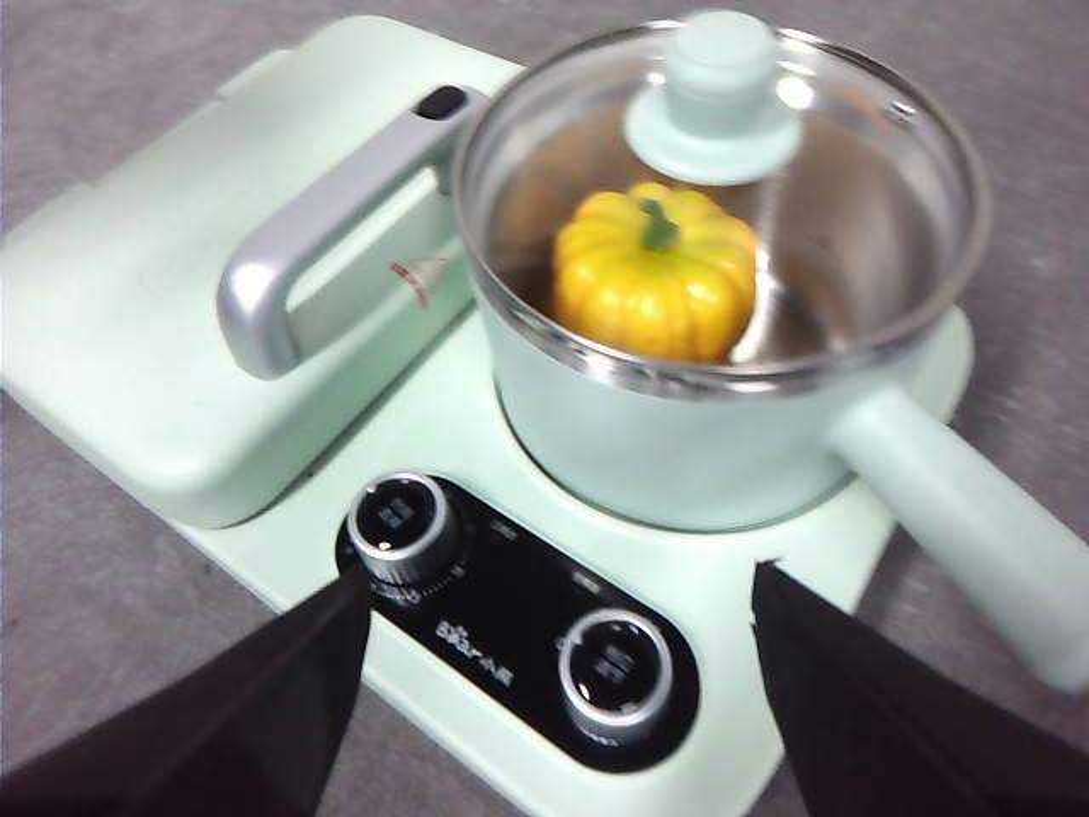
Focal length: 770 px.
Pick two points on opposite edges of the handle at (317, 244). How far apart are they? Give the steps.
True span ≈ 13.2 cm
Opposite edges: (230, 350), (448, 86)
Span in pixels = sqrt((448 - 230)^2 + (350 - 86)^2) = 342 px
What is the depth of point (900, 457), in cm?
21.0
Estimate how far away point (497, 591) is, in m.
0.26
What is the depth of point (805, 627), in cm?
9.7
